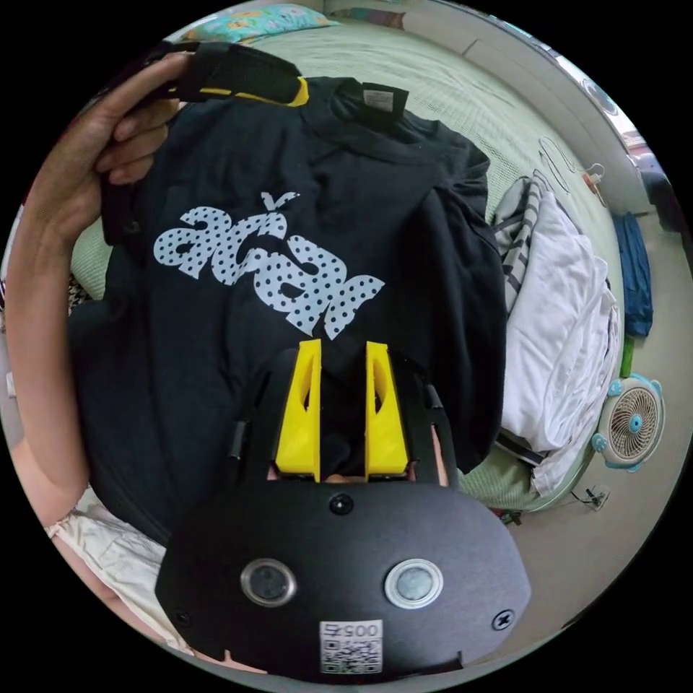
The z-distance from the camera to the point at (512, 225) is 153 mm.
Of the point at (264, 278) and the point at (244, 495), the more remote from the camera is the point at (264, 278).
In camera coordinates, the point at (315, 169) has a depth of 149 mm.
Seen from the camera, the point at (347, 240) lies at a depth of 160 mm.
